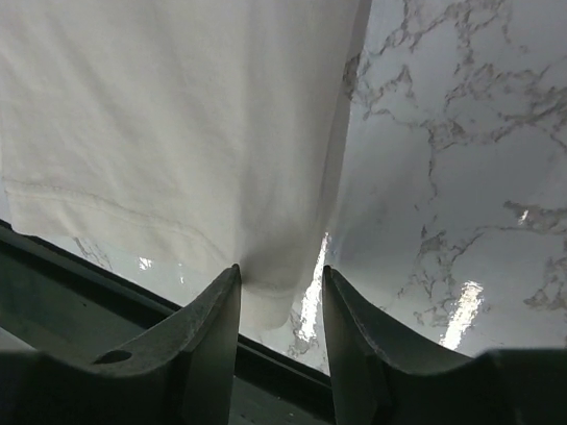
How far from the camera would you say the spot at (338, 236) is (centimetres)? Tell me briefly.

Looks like 14.7 centimetres.

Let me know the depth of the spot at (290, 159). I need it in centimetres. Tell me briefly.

Around 13.4 centimetres.

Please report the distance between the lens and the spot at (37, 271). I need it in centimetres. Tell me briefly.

Roughly 28.6 centimetres from the viewpoint.

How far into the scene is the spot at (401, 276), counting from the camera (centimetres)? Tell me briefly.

Roughly 14.3 centimetres from the viewpoint.

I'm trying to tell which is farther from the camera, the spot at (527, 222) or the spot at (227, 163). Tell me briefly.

Looks like the spot at (227, 163).

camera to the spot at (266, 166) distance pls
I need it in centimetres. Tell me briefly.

I'd say 13.9 centimetres.

